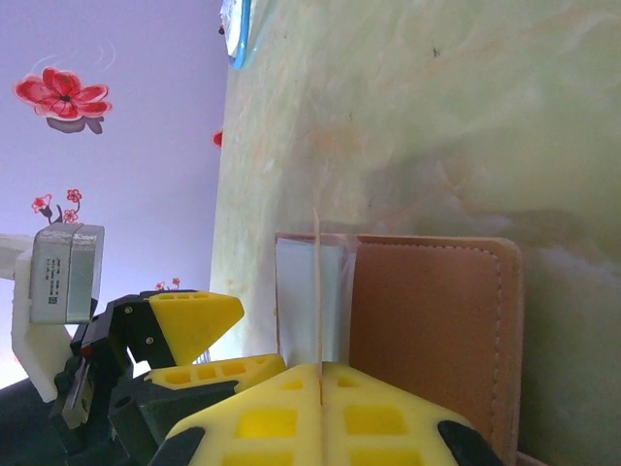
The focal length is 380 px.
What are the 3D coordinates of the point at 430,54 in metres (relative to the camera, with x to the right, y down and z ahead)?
(0.034, -0.053, 0.110)

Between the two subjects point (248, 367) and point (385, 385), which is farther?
point (248, 367)

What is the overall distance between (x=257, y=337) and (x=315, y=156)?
15.4 cm

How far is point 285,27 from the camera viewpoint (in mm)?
263

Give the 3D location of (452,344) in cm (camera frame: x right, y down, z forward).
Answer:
(3.1, 2.5, 8.4)

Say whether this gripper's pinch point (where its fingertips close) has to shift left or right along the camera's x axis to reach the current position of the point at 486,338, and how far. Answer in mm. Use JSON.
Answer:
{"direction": "right", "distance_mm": 33}

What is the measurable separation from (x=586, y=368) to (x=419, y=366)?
0.037 m

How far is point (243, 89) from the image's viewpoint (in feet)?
1.348

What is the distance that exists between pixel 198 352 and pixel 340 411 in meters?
0.212

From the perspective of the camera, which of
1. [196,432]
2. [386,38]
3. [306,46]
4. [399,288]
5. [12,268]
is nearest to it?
[196,432]

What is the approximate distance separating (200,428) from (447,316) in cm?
5.6

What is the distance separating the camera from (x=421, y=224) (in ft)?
0.360

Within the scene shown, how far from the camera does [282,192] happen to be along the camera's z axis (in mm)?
243

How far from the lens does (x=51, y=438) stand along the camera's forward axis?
0.155 m

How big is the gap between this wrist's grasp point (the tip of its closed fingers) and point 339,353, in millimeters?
34

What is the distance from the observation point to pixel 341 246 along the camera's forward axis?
127 millimetres

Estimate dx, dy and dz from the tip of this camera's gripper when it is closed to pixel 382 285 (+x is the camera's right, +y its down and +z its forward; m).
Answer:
(0.018, -0.022, 0.014)

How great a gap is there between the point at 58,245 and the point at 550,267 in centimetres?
17.8

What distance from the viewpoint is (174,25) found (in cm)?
57.3

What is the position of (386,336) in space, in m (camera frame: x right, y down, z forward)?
(0.021, 0.029, 0.106)

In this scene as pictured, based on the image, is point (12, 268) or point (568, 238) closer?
point (568, 238)

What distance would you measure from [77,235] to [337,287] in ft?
0.392

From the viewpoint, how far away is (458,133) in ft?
0.320

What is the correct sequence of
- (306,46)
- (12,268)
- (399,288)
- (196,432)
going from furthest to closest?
(306,46) → (12,268) → (399,288) → (196,432)

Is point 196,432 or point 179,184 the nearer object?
point 196,432

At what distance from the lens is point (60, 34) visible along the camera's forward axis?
527 millimetres

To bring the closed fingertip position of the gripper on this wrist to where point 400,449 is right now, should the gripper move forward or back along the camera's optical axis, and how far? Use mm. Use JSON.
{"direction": "back", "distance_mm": 35}
